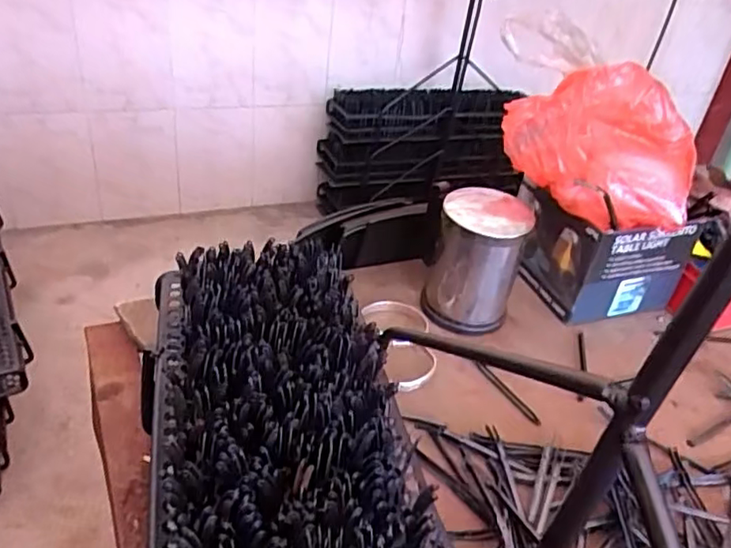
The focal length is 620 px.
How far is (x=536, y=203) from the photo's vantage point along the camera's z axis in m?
0.626

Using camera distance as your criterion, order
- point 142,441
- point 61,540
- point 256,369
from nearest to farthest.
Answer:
point 256,369, point 142,441, point 61,540

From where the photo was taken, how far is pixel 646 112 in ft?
1.839

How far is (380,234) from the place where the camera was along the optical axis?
62.0 cm

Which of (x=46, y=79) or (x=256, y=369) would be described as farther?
(x=46, y=79)

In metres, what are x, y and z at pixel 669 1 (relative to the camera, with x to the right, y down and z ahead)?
(0.798, -0.714, 1.619)

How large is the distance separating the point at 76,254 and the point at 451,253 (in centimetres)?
117.8

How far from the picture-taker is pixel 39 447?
1046mm

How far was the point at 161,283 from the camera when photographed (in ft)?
1.523

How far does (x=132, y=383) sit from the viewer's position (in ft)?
1.590

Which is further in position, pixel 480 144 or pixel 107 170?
pixel 480 144

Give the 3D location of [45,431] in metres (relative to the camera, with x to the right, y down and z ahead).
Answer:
(-0.554, 0.273, 1.070)

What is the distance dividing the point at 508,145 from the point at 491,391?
222mm

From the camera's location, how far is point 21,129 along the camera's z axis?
1.325 m

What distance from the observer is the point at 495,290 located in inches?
22.59

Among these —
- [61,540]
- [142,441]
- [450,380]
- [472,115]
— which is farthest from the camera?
[472,115]

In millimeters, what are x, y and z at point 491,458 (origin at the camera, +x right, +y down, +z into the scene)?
(93, 137, 458)

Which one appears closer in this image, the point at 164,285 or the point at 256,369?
the point at 256,369

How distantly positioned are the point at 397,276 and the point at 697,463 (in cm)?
31.2

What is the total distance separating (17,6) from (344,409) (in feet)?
3.736

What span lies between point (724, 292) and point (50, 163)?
1486 millimetres

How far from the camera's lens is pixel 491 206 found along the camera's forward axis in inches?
22.67

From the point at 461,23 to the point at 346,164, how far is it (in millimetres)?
443
